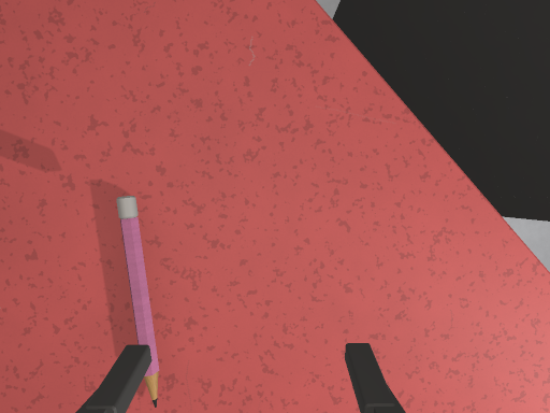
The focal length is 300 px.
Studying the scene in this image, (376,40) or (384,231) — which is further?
(376,40)

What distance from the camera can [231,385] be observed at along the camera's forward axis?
0.173 m

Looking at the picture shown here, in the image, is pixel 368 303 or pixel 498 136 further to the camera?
pixel 498 136

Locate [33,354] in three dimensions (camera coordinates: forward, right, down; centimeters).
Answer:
(16.5, -13.2, 8.1)

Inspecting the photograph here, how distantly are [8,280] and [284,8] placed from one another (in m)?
0.210

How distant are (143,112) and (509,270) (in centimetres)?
22.9

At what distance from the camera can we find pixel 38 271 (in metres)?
0.164

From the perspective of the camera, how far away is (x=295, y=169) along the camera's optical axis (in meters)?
0.169

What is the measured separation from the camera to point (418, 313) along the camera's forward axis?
6.97 inches

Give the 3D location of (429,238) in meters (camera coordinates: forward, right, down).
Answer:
(0.175, 0.090, 0.018)

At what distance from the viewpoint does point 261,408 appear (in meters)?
0.174

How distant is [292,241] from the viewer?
0.171 meters

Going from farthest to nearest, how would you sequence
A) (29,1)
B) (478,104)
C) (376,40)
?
(376,40) > (478,104) > (29,1)

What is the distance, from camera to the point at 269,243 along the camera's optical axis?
0.558 ft

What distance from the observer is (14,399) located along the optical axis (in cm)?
16.6

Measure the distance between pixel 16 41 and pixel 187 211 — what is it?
0.409 feet

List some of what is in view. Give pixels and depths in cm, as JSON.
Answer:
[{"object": "pencil", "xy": [139, 286], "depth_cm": 15.8}]

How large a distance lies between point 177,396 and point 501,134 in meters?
0.693
